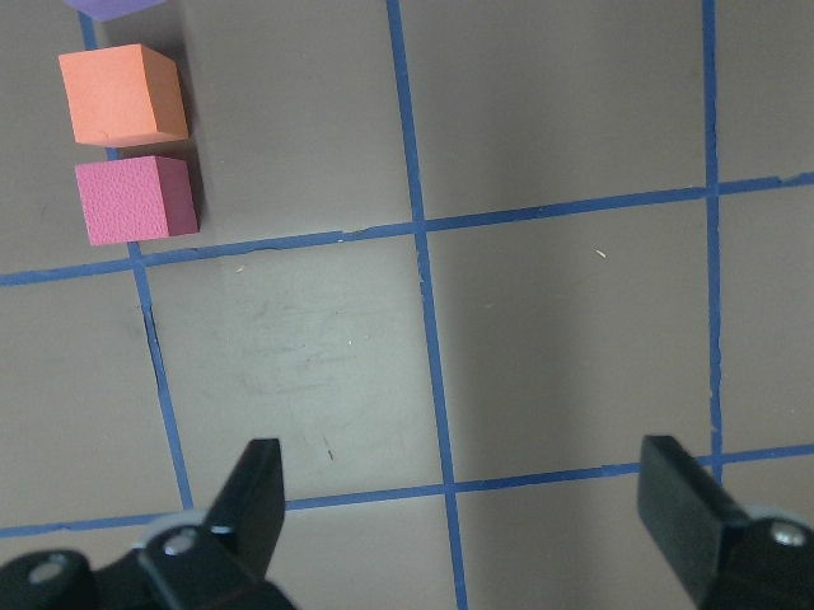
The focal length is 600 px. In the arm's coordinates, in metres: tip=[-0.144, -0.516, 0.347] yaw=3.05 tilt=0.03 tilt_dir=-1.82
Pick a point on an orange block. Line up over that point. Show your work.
Orange block: at (122, 89)
Spot straight below the gripper: (438, 276)
Error right in the picture ≈ -0.224 m
Error up in the picture ≈ 0.144 m
Picture right, in the arm's axes = (cos(yaw), sin(yaw)) = (cos(3.05), sin(3.05)) = (-0.996, 0.091)
Picture up, in the arm's axes = (-sin(yaw), cos(yaw)) = (-0.091, -0.996)
Move = error right × picture right + error up × picture up = -0.224 × (-0.996, 0.091) + 0.144 × (-0.091, -0.996) = (0.210, -0.164) m
Target = tip + move = (-0.144, -0.516) + (0.210, -0.164) = (0.066, -0.680) m
Length of the move = √(0.210² + (-0.164)²) = 0.266 m
Lined up before moving (within 0.02 m)? 0.266 ≥ 0.02, so no
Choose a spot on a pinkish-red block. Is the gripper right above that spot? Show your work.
Pinkish-red block: at (136, 200)
Spot straight below the gripper: (438, 276)
Error right in the picture ≈ -0.220 m
Error up in the picture ≈ 0.066 m
Picture right, in the arm's axes = (cos(yaw), sin(yaw)) = (cos(3.05), sin(3.05)) = (-0.996, 0.091)
Picture up, in the arm's axes = (-sin(yaw), cos(yaw)) = (-0.091, -0.996)
Move = error right × picture right + error up × picture up = -0.220 × (-0.996, 0.091) + 0.066 × (-0.091, -0.996) = (0.213, -0.086) m
Target = tip + move = (-0.144, -0.516) + (0.213, -0.086) = (0.069, -0.602) m
Length of the move = √(0.213² + (-0.086)²) = 0.230 m
Lined up (within 0.02 m)? 0.230 ≥ 0.02, so no
